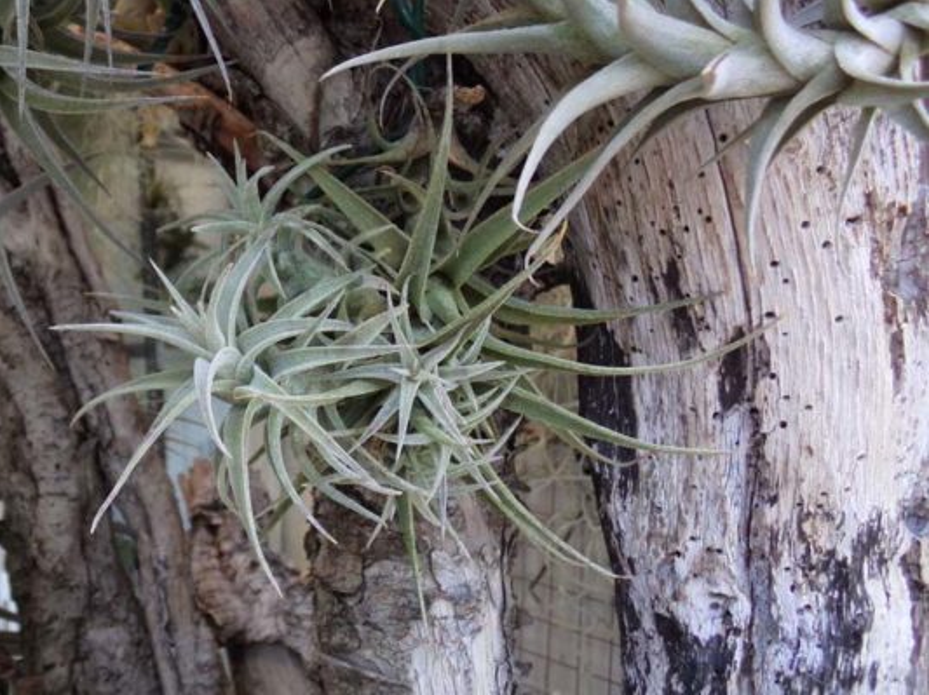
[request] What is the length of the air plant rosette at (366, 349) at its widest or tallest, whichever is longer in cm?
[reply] ~17.2 centimeters.
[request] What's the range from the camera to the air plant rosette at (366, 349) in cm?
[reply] ~40.1 centimeters.
